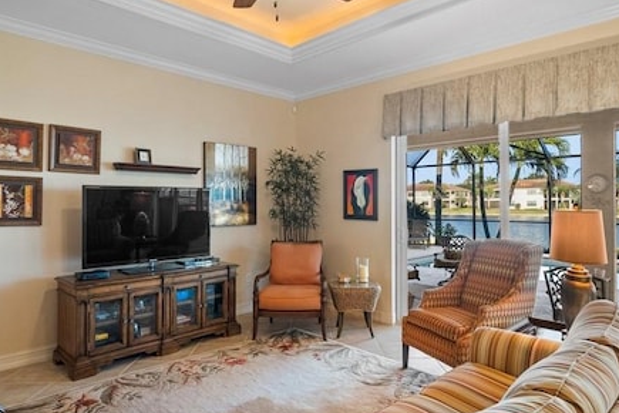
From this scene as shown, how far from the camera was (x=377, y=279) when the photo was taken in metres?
4.59

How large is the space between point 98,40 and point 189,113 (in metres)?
1.07

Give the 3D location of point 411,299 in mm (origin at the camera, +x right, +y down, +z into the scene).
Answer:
(1185, 1078, 4588)

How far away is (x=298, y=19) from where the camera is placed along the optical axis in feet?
12.8

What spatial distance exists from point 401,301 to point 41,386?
11.1ft

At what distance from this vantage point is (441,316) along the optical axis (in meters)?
2.90

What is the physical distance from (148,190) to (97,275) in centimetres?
87

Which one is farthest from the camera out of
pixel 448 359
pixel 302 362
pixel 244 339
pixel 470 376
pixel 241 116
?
pixel 241 116

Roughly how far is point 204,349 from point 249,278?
1.37 metres

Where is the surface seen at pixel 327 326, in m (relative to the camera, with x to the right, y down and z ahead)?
(0.20, 1.32, 4.36)

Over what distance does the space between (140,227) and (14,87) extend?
151cm

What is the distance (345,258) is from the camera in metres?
4.94

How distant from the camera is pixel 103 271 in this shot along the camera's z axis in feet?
11.6

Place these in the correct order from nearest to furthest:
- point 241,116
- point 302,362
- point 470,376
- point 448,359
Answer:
point 470,376, point 448,359, point 302,362, point 241,116

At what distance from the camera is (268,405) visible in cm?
265

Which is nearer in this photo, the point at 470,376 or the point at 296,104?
the point at 470,376

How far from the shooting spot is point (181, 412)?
2578 millimetres

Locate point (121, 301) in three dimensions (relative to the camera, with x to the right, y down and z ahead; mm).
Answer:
(-1570, 794, 3367)

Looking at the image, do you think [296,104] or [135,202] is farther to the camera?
[296,104]

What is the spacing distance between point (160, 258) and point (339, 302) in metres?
1.79

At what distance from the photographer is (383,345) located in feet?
12.4

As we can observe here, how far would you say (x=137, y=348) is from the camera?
135 inches

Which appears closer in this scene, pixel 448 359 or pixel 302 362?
pixel 448 359
